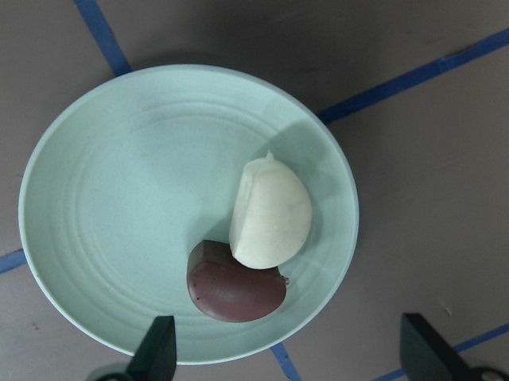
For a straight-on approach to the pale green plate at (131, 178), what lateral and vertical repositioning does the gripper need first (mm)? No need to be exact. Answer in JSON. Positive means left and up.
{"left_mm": 90, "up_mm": 58}

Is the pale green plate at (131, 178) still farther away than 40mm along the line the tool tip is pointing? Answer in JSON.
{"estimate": true}

